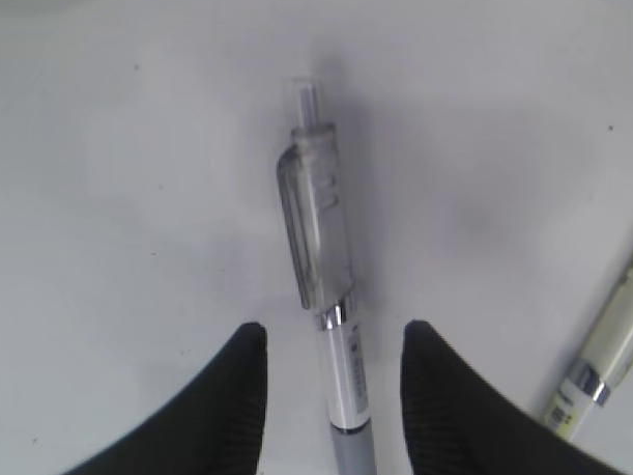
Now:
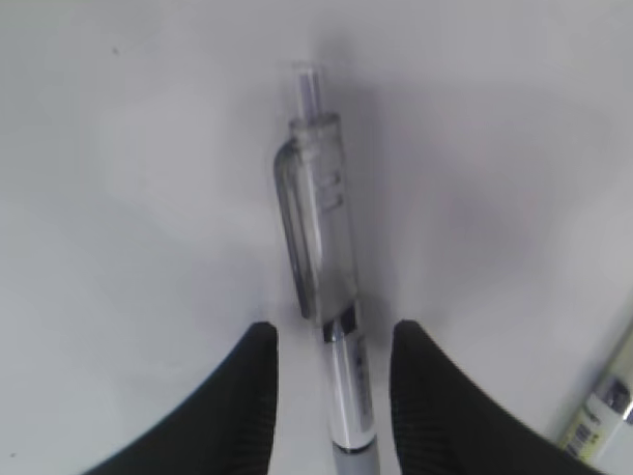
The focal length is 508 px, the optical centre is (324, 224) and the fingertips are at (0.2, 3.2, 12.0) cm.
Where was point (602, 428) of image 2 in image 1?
[575, 410]
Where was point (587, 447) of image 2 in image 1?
[562, 427]
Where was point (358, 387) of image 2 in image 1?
[354, 372]
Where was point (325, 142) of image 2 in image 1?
[323, 148]
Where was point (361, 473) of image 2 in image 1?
[356, 452]
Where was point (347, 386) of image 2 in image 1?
[343, 371]
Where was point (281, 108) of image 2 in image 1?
[283, 119]
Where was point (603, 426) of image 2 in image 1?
[575, 408]
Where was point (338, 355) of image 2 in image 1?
[334, 342]
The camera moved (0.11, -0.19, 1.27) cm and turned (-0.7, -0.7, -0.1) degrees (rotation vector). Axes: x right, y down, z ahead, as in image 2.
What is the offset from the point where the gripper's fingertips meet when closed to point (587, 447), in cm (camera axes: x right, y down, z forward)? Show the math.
Same point in image 1: (562, 427)
Lens distortion: small
Corrected for the turn = (562, 427) rotated by (0.7, 0.7, 0.1) degrees = (568, 421)
Parallax in y = 421 - 447 = -26 px
Pixels from centre = 421 - 224 = 197 px
Depth = (focal length · move down - pixels from centre · move ahead) / parallax = (508 · (-0.19) - 197 · 1.27) / (-26) = (-96.52 - 250.19) / (-26) = -346.71 / (-26) = 13.3 cm
Right of the camera = (x - centre x) · depth / focal length = (587 - 324) · 13.3 / 508 = 6.9 cm
Down from the camera = (y - centre y) · depth / focal length = (447 - 224) · 13.3 / 508 = 5.8 cm
From the fingertips = (right, down, depth) - fingertips = (6.9, 5.8, 13.3) - (0.2, 3.2, 12.0) = (6.7, 2.6, 1.3) cm
Between the fingers? no
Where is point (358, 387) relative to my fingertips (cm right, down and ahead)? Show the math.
Same point in image 1: (354, 372)
Lens distortion: small
Corrected for the turn = (354, 372) rotated by (0.7, 0.7, 0.1) degrees = (360, 365)
Parallax in y = 365 - 387 = -22 px
Pixels from centre = 365 - 224 = 141 px
Depth = (focal length · move down - pixels from centre · move ahead) / parallax = (508 · (-0.19) - 141 · 1.27) / (-22) = (-96.52 - 179.07) / (-22) = -275.59 / (-22) = 12.5 cm
Right of the camera = (x - centre x) · depth / focal length = (358 - 324) · 12.5 / 508 = 0.8 cm
Down from the camera = (y - centre y) · depth / focal length = (387 - 224) · 12.5 / 508 = 4.0 cm
From the fingertips = (right, down, depth) - fingertips = (0.8, 4.0, 12.5) - (0.2, 3.2, 12.0) = (0.6, 0.8, 0.5) cm
Between the fingers? yes
